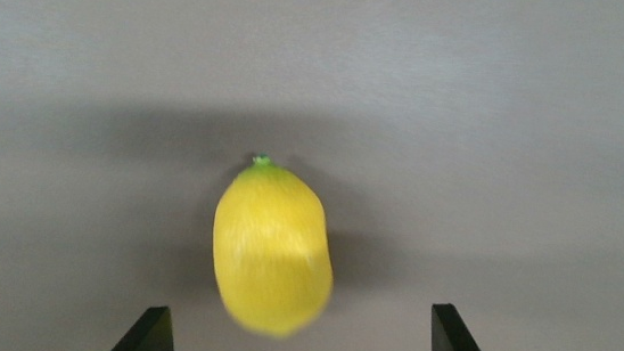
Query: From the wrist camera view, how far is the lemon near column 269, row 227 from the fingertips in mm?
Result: 62
